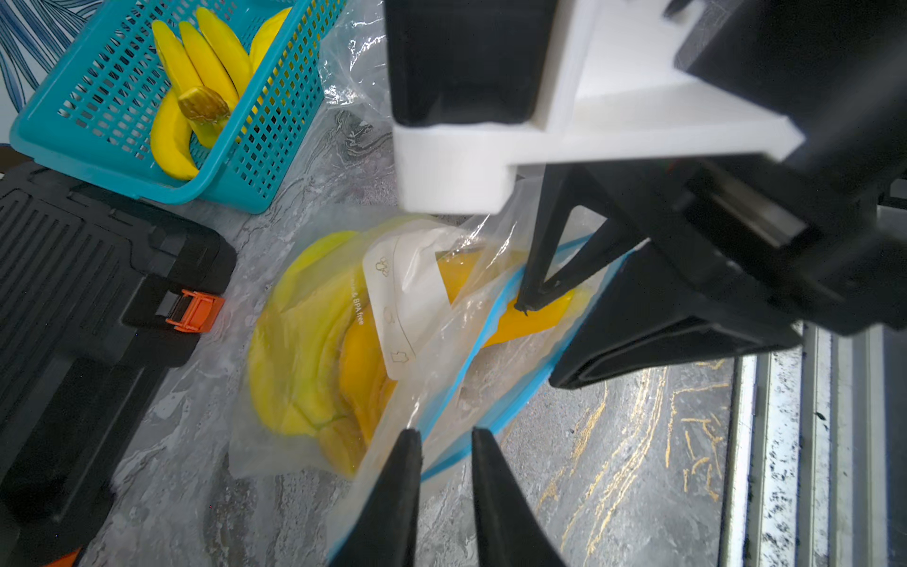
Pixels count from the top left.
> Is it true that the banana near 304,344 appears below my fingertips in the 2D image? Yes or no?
No.
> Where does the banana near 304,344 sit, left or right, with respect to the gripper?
Looks like left.
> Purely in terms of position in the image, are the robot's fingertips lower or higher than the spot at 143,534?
In the image, the robot's fingertips appear higher than the spot at 143,534.
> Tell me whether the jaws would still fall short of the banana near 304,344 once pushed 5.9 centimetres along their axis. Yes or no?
Yes
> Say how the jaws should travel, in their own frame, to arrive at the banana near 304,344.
Shift 10.4 centimetres to the left, 6.3 centimetres down and 12.1 centimetres forward.
